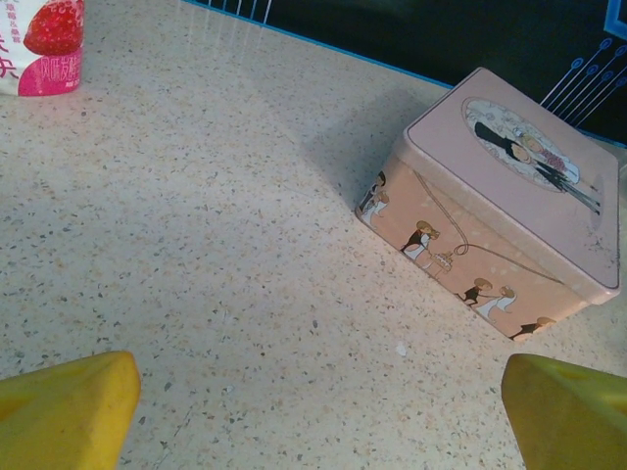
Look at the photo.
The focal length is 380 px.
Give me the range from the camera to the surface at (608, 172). 36.8 cm or so.
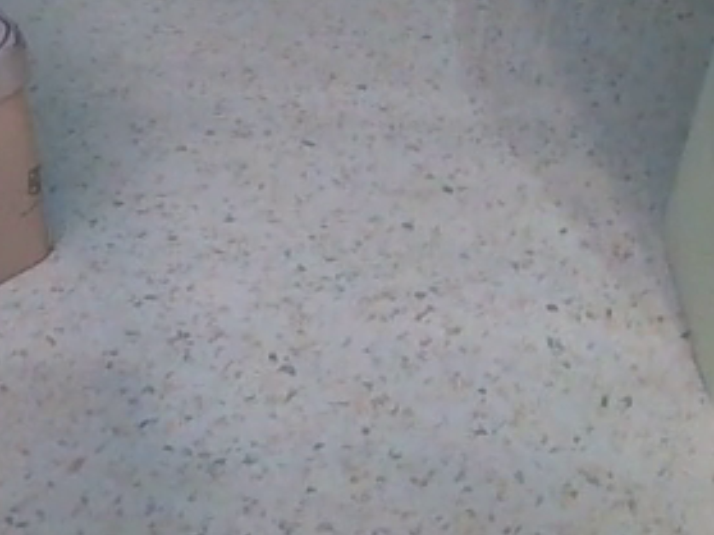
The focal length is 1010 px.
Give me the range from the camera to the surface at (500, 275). 34.9 cm or so.
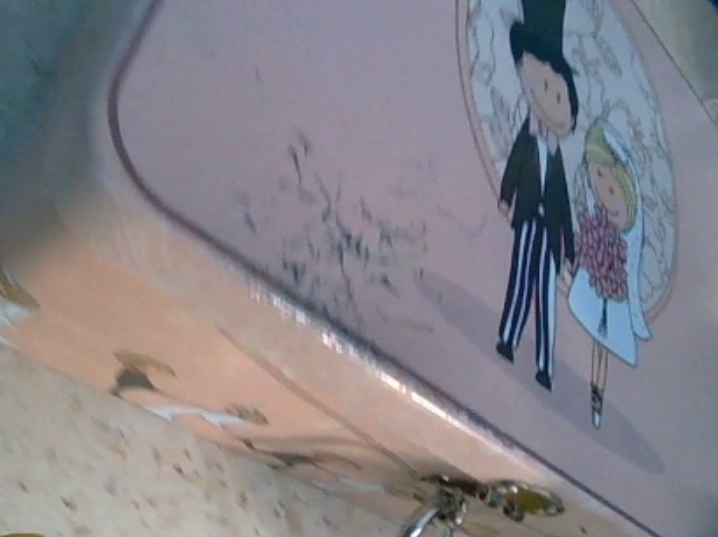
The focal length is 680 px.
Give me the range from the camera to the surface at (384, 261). 12.2 cm or so.
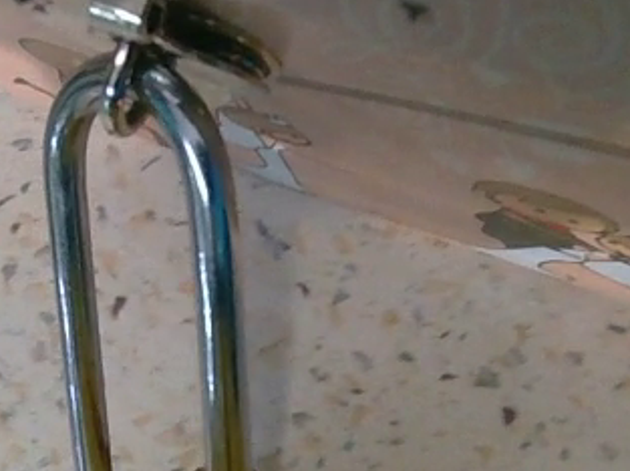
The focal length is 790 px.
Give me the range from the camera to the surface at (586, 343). 11.2 cm or so.
